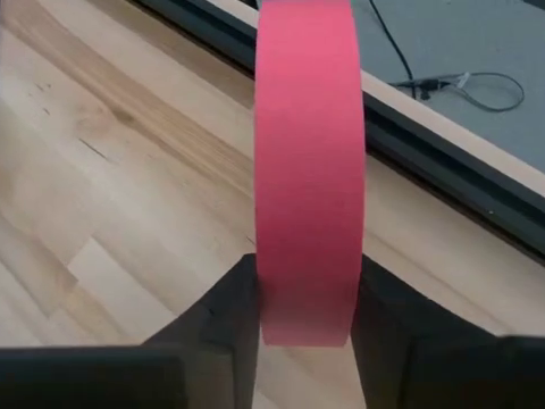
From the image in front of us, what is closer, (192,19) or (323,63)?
(323,63)

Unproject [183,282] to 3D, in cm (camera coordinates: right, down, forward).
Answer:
(-4.8, 4.2, 19.6)

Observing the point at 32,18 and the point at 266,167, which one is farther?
the point at 32,18

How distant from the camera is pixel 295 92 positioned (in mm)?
79

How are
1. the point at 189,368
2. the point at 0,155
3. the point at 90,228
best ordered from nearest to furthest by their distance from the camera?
the point at 189,368, the point at 90,228, the point at 0,155

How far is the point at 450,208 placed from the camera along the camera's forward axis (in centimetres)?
18.7

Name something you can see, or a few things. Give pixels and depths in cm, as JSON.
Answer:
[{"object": "pink tape roll", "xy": [310, 159], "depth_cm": 7.7}]

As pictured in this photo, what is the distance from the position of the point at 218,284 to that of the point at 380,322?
0.114 ft

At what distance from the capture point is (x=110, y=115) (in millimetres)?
231

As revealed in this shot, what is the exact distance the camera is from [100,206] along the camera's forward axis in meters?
0.215

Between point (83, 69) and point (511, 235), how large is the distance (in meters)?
0.272

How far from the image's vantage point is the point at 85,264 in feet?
0.680

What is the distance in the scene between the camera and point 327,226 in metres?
0.079

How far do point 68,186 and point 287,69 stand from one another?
19.1 cm

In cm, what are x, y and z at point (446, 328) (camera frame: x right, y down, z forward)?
(3.0, 2.2, 6.4)

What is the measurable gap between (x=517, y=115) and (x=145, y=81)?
1141mm

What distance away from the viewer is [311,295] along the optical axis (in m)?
0.085

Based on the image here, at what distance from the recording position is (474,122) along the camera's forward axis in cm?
106.6
